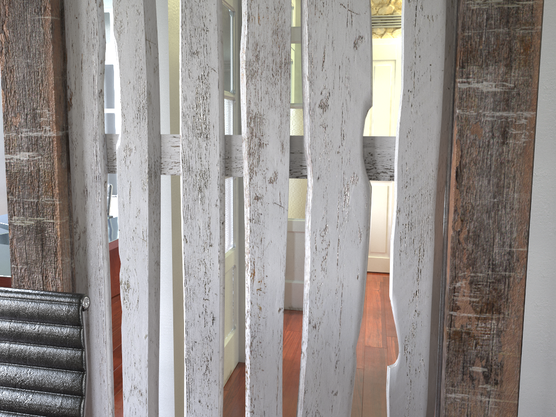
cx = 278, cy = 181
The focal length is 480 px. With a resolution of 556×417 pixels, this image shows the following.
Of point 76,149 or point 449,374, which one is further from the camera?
point 76,149

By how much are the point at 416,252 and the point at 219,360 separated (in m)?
0.65

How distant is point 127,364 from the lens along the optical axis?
1479 mm

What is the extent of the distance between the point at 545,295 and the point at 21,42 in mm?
1569

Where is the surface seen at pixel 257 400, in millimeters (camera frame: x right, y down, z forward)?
(-60, 642, 1406)

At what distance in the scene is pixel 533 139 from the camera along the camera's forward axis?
1151mm

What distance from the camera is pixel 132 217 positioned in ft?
4.68

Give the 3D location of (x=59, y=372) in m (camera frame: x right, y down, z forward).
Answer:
(-0.51, 0.44, 1.11)

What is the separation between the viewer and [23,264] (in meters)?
1.46

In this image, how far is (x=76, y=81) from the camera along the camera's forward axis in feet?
4.63

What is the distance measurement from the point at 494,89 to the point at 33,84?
1.25 metres

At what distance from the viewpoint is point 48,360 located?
1.12 meters

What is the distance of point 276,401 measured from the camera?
1394mm

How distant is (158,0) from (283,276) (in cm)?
101

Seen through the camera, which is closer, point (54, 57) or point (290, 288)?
point (54, 57)

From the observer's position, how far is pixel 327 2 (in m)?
1.25

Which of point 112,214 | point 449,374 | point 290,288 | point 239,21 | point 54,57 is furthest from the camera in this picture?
point 112,214

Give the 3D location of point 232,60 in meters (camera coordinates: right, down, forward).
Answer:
(-0.26, -0.67, 2.67)

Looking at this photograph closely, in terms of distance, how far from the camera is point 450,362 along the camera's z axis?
124cm

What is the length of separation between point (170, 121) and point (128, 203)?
0.36 m

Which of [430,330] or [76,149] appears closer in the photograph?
[430,330]

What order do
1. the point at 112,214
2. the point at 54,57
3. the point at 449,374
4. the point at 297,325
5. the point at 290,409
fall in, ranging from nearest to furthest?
the point at 449,374
the point at 54,57
the point at 290,409
the point at 297,325
the point at 112,214

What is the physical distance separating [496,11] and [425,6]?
0.54 feet
